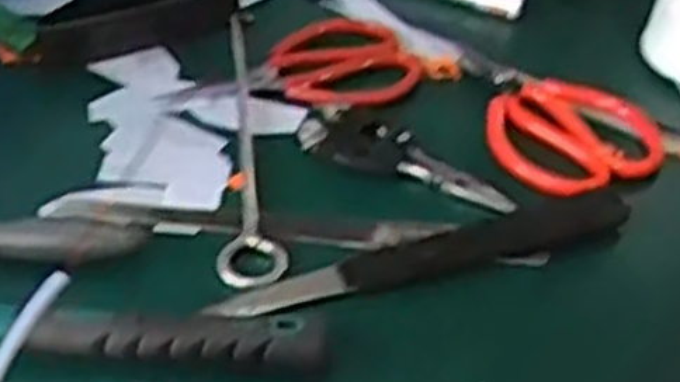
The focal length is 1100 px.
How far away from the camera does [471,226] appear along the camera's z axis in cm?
56.0

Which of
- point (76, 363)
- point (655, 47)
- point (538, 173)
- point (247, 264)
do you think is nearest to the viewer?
point (76, 363)

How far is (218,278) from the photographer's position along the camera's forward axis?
53.6 centimetres

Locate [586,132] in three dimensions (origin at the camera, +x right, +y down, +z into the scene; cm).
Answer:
(13.8, -3.3, 61.7)

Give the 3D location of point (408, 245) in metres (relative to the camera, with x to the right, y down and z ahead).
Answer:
(0.034, 0.027, 0.549)

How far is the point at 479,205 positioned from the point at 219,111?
0.542ft

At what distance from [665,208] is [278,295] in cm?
21.1

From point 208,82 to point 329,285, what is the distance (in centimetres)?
18.8

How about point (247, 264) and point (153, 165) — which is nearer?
point (247, 264)

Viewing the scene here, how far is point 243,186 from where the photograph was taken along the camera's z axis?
0.58 meters

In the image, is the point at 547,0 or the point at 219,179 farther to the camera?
the point at 547,0

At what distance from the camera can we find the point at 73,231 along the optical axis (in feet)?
1.76

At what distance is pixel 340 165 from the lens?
600 millimetres

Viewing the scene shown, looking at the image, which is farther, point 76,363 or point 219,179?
point 219,179

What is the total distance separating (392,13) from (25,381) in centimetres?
37.1

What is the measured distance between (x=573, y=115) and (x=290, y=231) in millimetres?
185

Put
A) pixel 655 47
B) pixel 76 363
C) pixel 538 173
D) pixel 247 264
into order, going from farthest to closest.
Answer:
pixel 655 47 > pixel 538 173 > pixel 247 264 > pixel 76 363

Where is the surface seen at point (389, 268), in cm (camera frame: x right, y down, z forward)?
(2.4, 3.8, 53.8)

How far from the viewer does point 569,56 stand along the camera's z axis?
702 millimetres

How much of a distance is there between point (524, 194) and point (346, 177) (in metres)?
0.10

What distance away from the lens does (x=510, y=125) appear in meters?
0.63

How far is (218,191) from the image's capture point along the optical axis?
23.06 inches

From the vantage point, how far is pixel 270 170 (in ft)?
1.94
